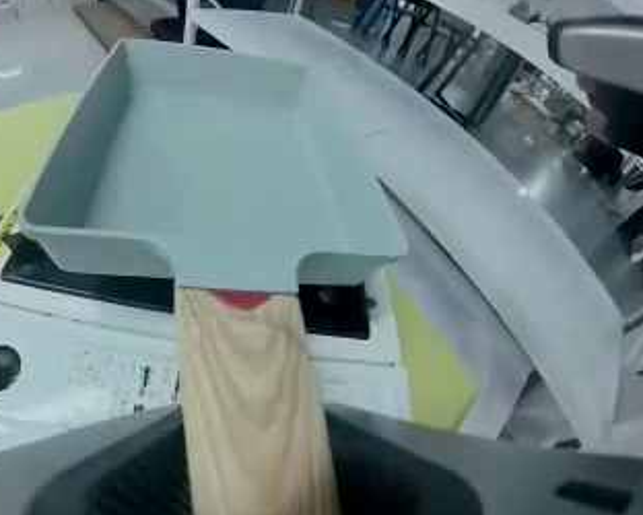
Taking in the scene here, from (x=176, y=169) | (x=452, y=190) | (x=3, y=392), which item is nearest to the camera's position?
(x=3, y=392)

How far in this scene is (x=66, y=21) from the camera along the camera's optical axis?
75.52 inches

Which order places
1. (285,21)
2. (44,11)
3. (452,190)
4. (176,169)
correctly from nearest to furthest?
(176,169) → (452,190) → (285,21) → (44,11)

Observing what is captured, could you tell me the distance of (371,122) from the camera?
34.07 inches

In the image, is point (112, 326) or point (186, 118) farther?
point (186, 118)

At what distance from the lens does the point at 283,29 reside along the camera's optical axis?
3.753 ft

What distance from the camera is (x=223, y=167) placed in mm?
184

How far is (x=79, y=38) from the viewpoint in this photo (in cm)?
180.0

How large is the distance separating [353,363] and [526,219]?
101.4cm

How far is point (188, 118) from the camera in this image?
202 mm

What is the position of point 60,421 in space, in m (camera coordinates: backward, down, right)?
(-0.089, 0.069, -0.101)

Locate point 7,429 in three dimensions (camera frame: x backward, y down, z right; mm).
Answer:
(-75, 73, -122)

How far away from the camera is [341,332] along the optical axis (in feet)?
0.604

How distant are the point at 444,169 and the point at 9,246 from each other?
946mm

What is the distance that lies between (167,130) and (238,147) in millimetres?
50

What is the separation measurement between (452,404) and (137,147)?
1.077 ft

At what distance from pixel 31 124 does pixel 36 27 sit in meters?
3.346

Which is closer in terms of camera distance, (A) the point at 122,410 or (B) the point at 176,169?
(A) the point at 122,410

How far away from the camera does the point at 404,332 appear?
29.4 centimetres

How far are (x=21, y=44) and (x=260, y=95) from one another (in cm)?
318.9

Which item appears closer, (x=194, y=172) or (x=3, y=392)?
(x=3, y=392)

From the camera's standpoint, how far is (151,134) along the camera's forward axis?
0.176m

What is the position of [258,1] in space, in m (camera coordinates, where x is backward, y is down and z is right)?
(-1.435, -1.449, -0.274)
